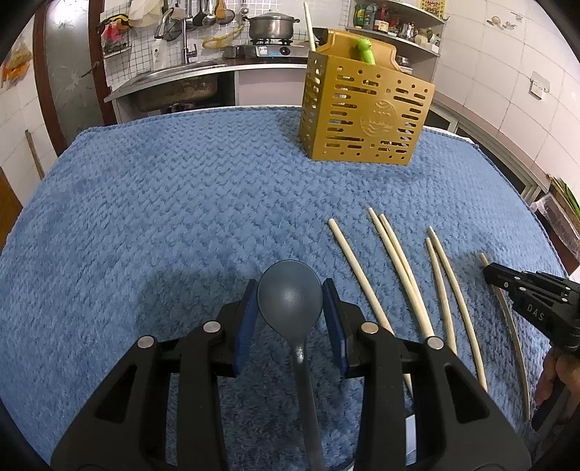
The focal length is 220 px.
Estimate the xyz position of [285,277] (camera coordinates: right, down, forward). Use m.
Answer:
(-0.002, 0.024, 0.114)

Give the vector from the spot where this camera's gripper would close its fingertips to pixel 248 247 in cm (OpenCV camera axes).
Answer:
(-3.2, -2.2, 4.2)

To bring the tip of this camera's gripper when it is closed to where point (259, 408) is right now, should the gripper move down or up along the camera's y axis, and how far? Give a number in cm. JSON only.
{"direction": "down", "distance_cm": 6.8}

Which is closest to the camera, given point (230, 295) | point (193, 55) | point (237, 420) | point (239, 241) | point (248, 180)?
point (237, 420)

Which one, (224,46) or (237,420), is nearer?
(237,420)

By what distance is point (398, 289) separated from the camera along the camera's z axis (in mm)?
158

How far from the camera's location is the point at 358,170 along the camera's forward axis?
0.850 feet

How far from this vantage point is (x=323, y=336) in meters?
0.133

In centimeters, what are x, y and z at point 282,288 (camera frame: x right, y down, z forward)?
(-0.3, 2.9, 11.1)

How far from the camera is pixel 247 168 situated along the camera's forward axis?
0.241m

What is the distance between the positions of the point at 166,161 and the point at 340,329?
27.3 centimetres

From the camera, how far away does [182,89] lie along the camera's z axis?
80.7 centimetres

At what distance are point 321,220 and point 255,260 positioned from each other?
0.233ft

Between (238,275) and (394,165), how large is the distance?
25.7 centimetres

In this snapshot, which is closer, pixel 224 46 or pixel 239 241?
pixel 239 241

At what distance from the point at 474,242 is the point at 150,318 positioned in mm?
329

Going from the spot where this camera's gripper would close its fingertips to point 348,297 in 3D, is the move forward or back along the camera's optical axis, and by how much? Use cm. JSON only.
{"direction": "forward", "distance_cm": 2.1}

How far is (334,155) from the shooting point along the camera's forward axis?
261 mm

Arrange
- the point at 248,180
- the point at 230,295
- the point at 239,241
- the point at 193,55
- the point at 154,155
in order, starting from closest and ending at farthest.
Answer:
the point at 230,295, the point at 239,241, the point at 248,180, the point at 154,155, the point at 193,55

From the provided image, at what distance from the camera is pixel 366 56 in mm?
208

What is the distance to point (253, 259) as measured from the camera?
16.6 centimetres

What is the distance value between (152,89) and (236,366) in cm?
114.3

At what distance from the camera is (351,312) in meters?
0.087

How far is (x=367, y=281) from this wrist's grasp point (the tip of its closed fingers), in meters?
0.064

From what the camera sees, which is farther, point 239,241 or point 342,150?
point 342,150

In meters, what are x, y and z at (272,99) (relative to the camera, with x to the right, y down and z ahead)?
(-0.090, -0.681, 1.011)

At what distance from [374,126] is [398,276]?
178 millimetres
